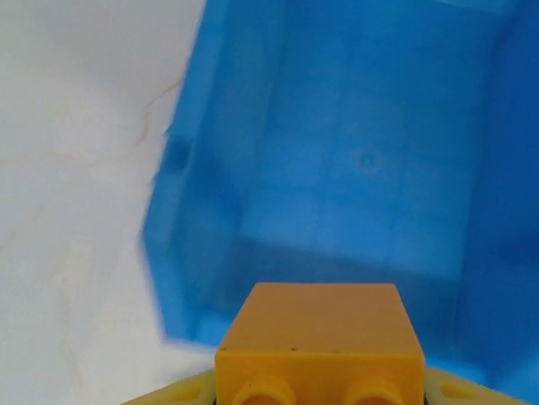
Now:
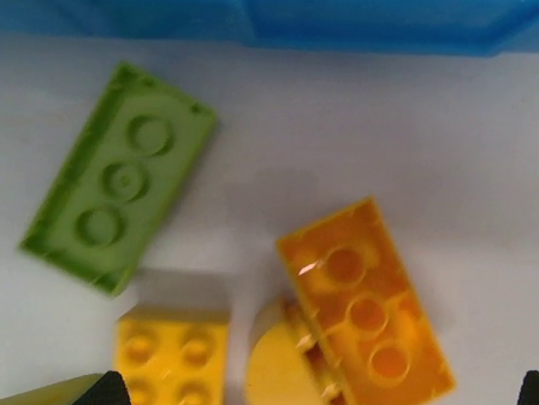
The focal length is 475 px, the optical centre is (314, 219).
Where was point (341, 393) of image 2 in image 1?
out of view
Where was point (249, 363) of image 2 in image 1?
out of view
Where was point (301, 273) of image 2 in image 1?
out of view
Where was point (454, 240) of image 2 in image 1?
out of view
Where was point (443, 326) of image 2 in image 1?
out of view
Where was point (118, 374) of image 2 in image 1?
on the gripper
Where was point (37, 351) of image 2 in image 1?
out of view
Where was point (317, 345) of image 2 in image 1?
out of view
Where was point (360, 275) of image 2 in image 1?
out of view
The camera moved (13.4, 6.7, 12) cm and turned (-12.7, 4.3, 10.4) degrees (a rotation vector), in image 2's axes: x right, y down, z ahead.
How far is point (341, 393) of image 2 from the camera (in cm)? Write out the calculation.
Same point in image 1: out of view, so can't triangulate
Depth by eye: about 13.7 cm
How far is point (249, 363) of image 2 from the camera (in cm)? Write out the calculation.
Same point in image 1: out of view, so can't triangulate
Depth by eye: about 12.7 cm
